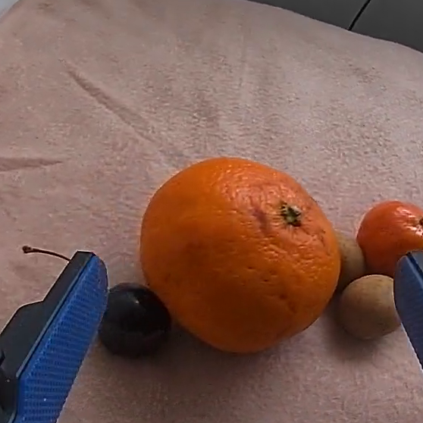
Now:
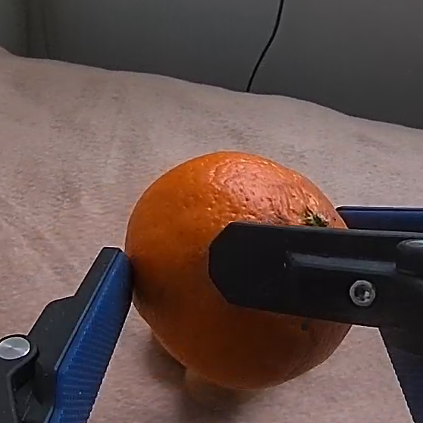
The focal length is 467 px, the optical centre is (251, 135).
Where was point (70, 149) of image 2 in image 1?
[201, 69]
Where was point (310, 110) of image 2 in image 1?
out of view
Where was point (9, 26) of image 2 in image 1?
out of view
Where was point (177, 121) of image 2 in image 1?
[304, 54]
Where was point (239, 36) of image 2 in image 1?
out of view
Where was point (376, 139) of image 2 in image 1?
out of view
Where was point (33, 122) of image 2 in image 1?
[159, 39]
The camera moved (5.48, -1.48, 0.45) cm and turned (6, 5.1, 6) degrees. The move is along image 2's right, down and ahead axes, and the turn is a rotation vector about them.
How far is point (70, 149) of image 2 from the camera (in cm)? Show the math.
Same point in image 1: (201, 69)
Lens distortion: too large to triangulate
Depth ≈ 27.4 cm
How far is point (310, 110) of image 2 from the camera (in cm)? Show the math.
Same point in image 1: out of view, so can't triangulate
Depth ≈ 36.3 cm
